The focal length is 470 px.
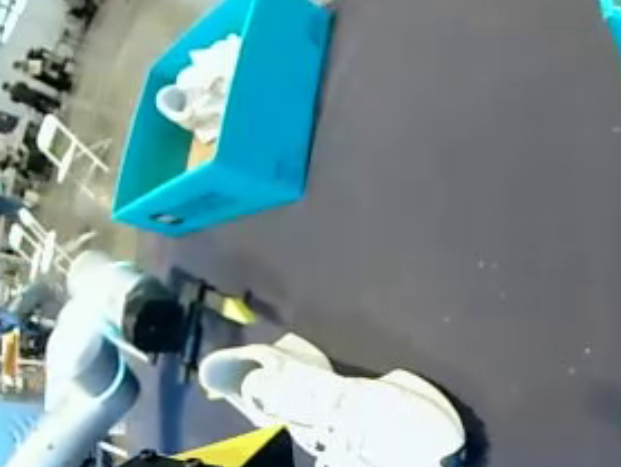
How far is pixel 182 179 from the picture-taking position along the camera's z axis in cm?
57.2

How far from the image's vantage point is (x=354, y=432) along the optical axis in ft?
1.22

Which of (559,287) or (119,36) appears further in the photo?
(119,36)

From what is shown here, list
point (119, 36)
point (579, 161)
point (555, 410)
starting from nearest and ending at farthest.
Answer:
1. point (555, 410)
2. point (579, 161)
3. point (119, 36)

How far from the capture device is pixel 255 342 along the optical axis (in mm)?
618

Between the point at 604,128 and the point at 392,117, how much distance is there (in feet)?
0.80

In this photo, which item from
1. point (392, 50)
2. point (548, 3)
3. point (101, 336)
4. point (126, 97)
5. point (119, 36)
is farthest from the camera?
point (119, 36)

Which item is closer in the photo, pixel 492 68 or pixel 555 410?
pixel 555 410

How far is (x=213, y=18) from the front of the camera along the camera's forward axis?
69.0 centimetres

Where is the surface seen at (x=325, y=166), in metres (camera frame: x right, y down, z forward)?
(0.016, -0.083, 0.588)

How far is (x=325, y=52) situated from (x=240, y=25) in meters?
0.15

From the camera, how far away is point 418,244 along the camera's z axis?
45.2 centimetres

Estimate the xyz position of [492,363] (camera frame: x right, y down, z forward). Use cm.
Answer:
(15.1, 11.1, 36.7)

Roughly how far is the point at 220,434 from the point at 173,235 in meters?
0.36

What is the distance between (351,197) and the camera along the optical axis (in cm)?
53.7

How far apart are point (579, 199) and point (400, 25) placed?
0.34 metres

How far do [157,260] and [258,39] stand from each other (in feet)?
1.68

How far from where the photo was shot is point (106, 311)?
64.6 cm

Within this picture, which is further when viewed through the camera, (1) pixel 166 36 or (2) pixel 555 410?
(1) pixel 166 36

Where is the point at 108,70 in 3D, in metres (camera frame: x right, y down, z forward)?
(-2.642, -1.962, 5.246)

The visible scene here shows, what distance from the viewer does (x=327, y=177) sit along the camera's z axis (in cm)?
57.8

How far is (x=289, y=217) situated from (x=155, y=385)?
46.7cm

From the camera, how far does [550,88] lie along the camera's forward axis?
0.38 meters
